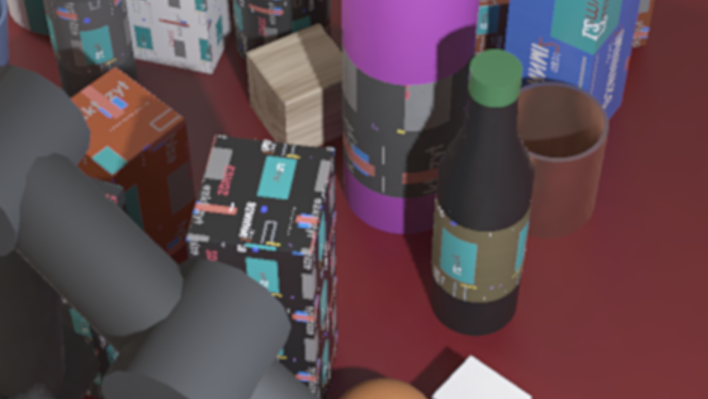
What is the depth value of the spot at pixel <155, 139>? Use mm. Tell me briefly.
1018 mm from the camera.
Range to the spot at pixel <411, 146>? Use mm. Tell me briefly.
It's 1053 mm away.
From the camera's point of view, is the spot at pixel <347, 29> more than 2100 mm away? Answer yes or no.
no
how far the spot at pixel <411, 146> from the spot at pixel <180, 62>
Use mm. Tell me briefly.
Somewhere around 257 mm.
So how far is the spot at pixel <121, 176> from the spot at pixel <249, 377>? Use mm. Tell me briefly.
Just about 396 mm.
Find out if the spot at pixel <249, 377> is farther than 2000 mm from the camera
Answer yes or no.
no
